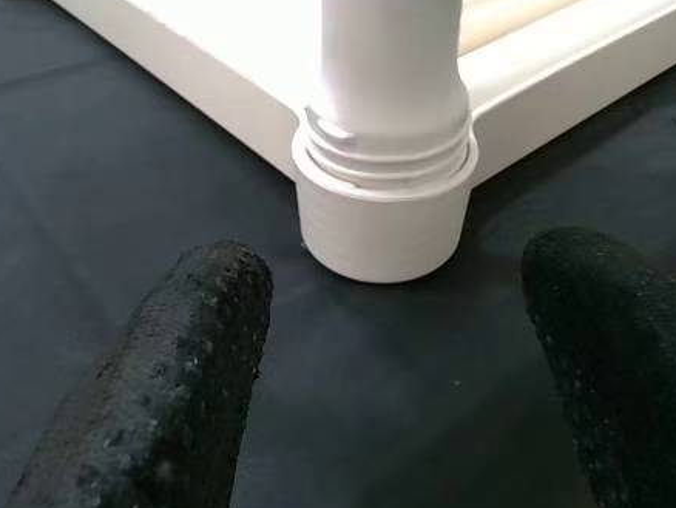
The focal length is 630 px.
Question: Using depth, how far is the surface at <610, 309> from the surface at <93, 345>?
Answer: 14.5 centimeters

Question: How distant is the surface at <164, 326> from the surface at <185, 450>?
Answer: 1.4 centimeters

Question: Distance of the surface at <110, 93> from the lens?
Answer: 27.7 centimeters

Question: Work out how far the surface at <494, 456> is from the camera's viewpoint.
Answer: 15.8 centimeters

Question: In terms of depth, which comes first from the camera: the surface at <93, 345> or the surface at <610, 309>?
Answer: The surface at <610, 309>

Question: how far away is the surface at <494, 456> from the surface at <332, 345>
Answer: 5.2 centimeters

